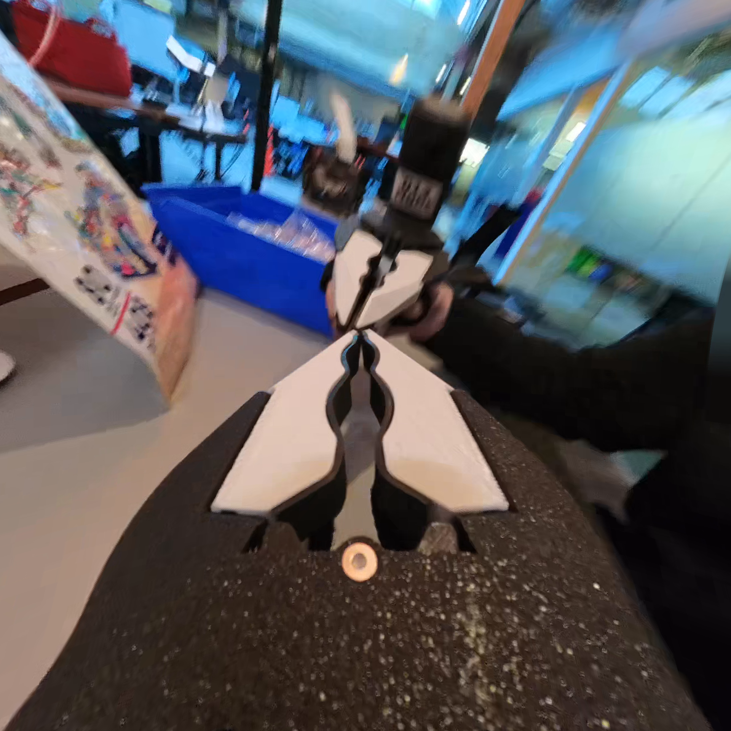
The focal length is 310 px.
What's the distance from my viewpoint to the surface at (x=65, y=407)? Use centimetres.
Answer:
23 centimetres from the camera.
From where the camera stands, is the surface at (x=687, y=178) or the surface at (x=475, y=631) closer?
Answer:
That's the surface at (x=475, y=631).
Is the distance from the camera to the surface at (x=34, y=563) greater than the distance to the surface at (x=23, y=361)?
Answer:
No.
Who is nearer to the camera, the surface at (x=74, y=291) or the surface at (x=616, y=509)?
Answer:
Looks like the surface at (x=74, y=291).
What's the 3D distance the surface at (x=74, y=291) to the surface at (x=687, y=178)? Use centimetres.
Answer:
Somewhere around 403 centimetres.
